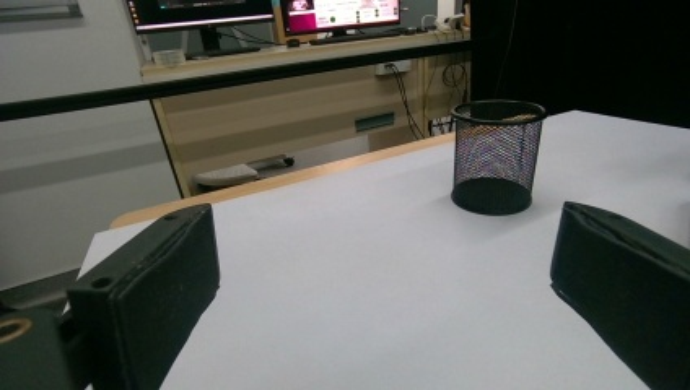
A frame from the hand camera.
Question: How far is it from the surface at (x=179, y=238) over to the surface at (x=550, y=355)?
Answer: 8.8 in.

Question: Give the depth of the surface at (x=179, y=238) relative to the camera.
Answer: 2.9 in.

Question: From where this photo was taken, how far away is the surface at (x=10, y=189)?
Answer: 46.3 in.

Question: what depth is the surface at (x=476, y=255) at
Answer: 11.8 in.

